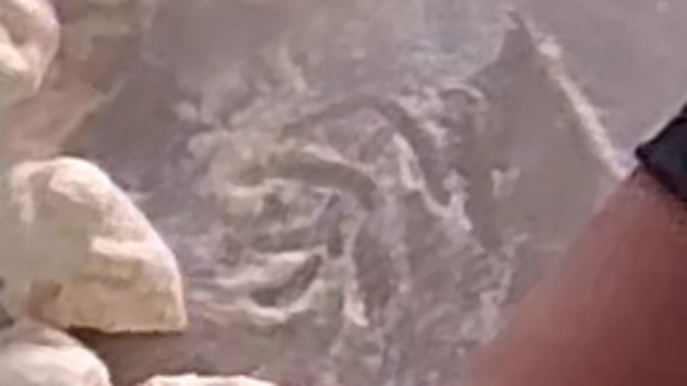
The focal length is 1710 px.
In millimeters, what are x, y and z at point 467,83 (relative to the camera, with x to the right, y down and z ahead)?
(47, -41, 645)

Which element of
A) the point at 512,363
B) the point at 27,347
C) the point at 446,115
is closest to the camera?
the point at 512,363

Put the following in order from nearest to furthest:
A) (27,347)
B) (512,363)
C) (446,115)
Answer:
(512,363) < (27,347) < (446,115)

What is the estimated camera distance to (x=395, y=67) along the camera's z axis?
64.7cm

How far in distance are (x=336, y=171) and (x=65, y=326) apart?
0.115m

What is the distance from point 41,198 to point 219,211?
7.5 centimetres

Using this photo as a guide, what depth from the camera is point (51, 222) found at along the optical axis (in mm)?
584

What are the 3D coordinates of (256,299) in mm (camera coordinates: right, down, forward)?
(-32, 39, 622)

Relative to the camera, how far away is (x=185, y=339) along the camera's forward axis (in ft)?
2.024

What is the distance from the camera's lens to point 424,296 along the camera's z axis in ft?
2.032

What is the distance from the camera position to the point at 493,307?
0.615 m

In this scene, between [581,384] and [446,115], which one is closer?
[581,384]

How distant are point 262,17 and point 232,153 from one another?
0.181 feet

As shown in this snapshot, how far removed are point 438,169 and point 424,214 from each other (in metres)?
0.018

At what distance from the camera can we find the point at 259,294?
2.042 ft

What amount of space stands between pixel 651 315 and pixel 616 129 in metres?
0.230

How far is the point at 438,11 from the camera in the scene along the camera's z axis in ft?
2.145

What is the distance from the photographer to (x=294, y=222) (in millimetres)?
632

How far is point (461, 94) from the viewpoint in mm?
644

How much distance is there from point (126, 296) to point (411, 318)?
10.3cm

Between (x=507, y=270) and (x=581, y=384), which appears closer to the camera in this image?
(x=581, y=384)

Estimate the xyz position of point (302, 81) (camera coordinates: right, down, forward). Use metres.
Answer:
(-0.016, -0.042, 0.645)

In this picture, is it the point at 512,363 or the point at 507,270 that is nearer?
the point at 512,363
